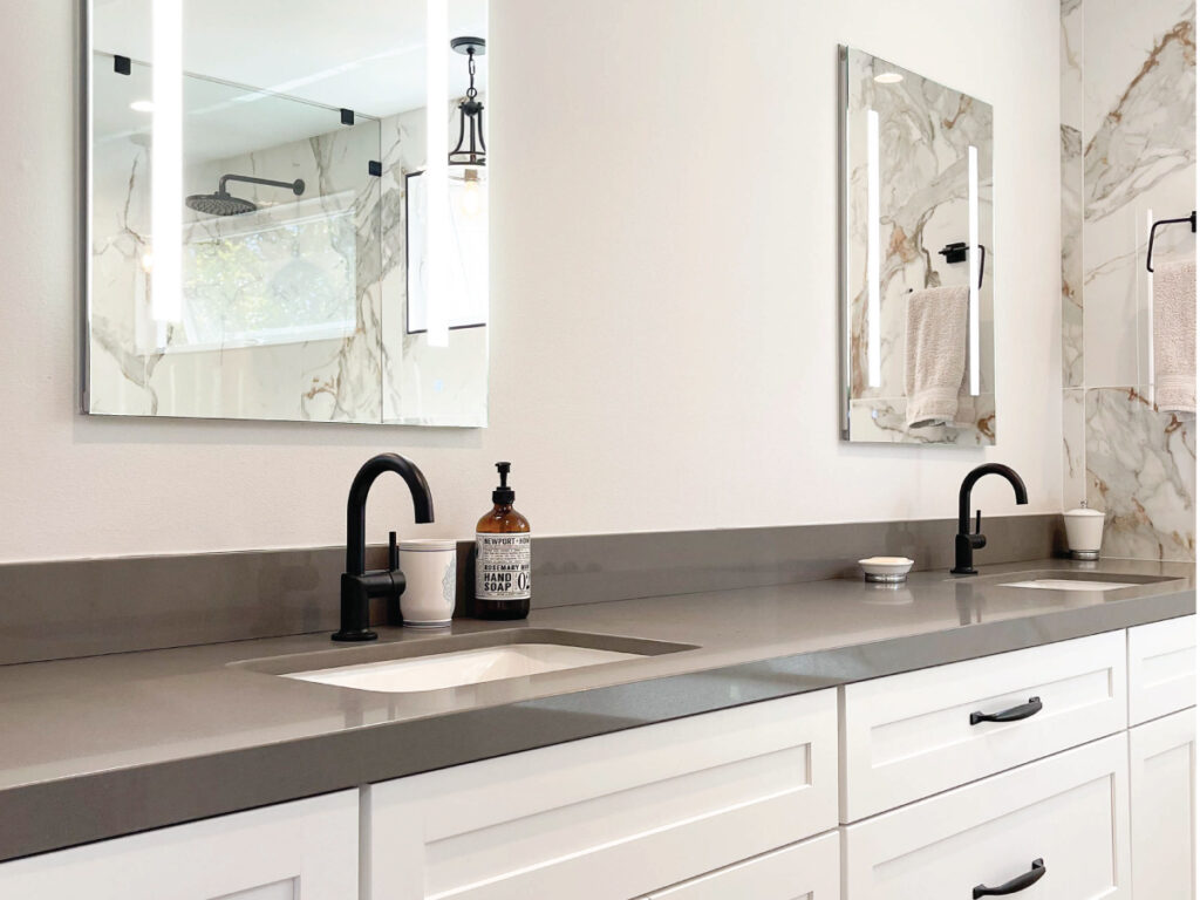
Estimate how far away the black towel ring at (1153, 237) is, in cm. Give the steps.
Endpoints: (1145, 258), (1196, 212)
Physical span ≈ 16.9 cm
Span in pixels = √((1196 - 1145)² + (258 - 212)²) = 69 px
Focal length ≈ 1160 px
Depth = focal length · physical span / span in pixels = 1160 · 16.9 / 69 = 284.1 cm
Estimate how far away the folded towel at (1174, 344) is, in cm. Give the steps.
Endpoints: (1174, 260), (1174, 411)
Physical span ≈ 35.8 cm
Span in pixels = 411 - 260 = 151 px
Depth = focal length · physical span / span in pixels = 1160 · 35.8 / 151 = 275.0 cm
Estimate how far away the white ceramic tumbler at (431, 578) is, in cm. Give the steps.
Endpoints: (427, 539), (429, 627)
Physical span ≈ 11.4 cm
Span in pixels = √((429 - 427)² + (627 - 539)²) = 88 px
Depth = focal length · physical span / span in pixels = 1160 · 11.4 / 88 = 150.3 cm
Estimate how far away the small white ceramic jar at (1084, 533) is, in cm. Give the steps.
Endpoints: (1084, 507), (1084, 560)
Physical span ≈ 12.9 cm
Span in pixels = 560 - 507 = 53 px
Depth = focal length · physical span / span in pixels = 1160 · 12.9 / 53 = 282.3 cm
